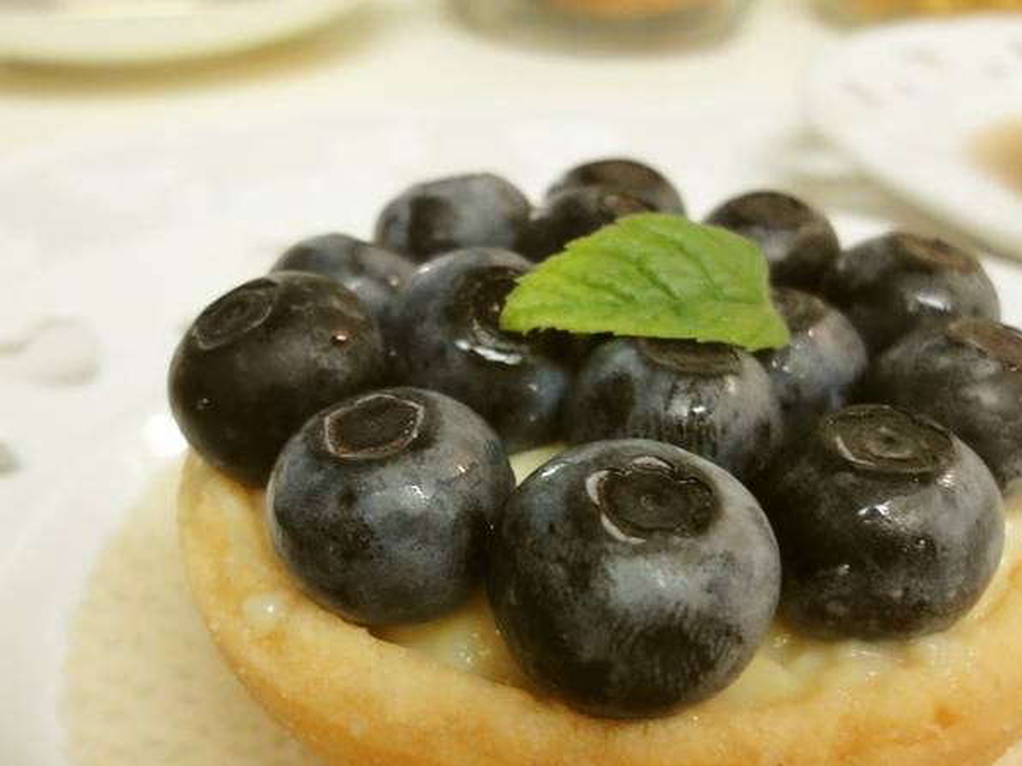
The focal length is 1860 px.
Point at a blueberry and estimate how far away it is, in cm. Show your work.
Location: (632, 577)
Edges: (488, 571), (777, 584)
Span in pixels = √((777 - 488)² + (584 - 571)²) = 289 px
Real span ≈ 1.9 cm
Distance from the camera = focal length · real span / span in pixels = 1860 · 1.9 / 289 = 12.2 cm
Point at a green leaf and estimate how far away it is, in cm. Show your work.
Location: (653, 285)
Edges: (516, 285), (766, 289)
Span in pixels = √((766 - 516)² + (289 - 285)²) = 250 px
Real span ≈ 1.9 cm
Distance from the camera = focal length · real span / span in pixels = 1860 · 1.9 / 250 = 14.1 cm
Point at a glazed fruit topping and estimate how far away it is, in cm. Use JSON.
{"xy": [634, 421], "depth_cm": 13.3}
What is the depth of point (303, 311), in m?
0.137
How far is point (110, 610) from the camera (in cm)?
16.2
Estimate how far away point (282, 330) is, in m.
0.136
